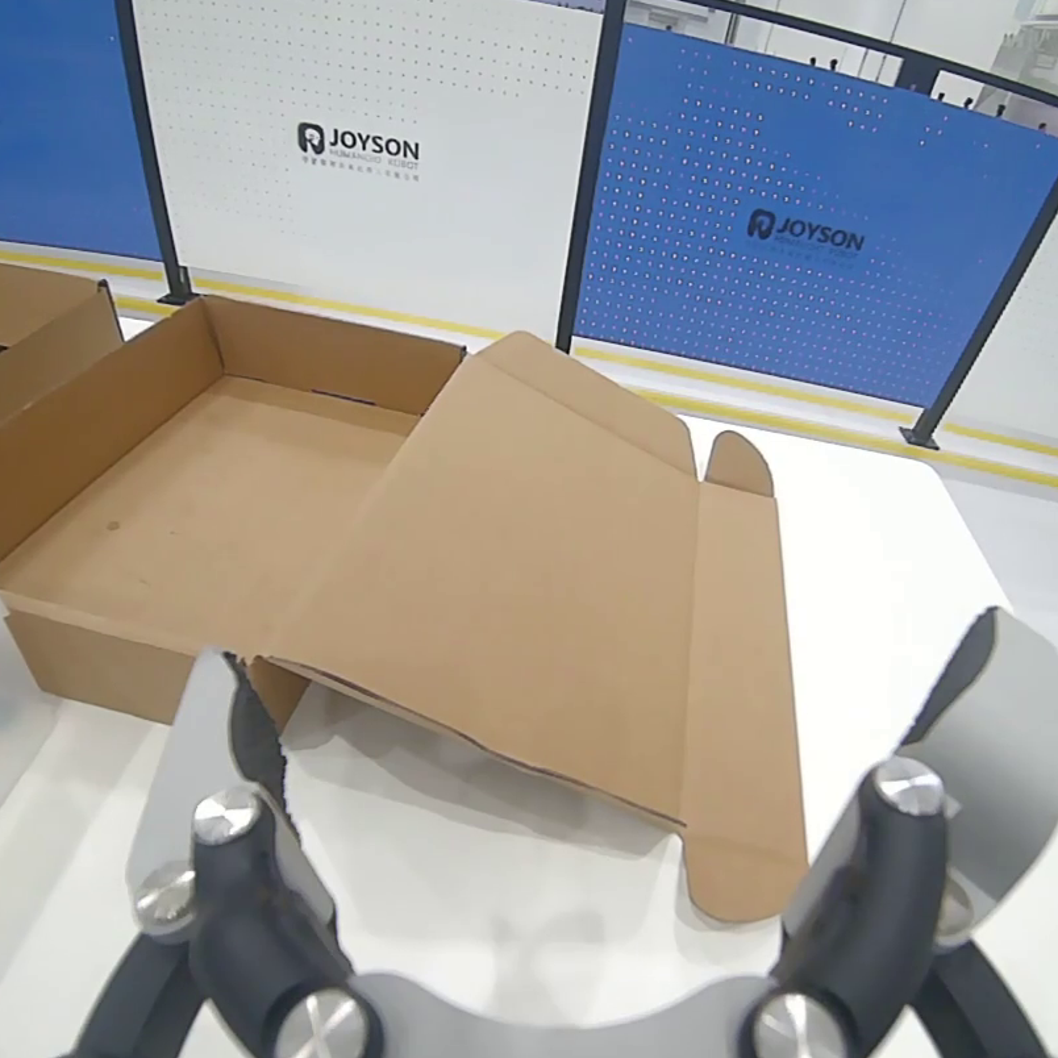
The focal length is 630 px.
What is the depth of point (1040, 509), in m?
2.217
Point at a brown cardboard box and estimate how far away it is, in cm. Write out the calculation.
Pixel: (496, 545)
Edges: (8, 417), (790, 684)
Size in the image = sqrt((790 - 8)**2 + (684 - 417)**2) = 826 px
Actual size ~ 48.1 cm
Depth = focal length * actual size / size in the image = 630 * 48.1 / 826 = 36.7 cm
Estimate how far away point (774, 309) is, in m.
2.263
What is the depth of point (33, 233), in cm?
226.0
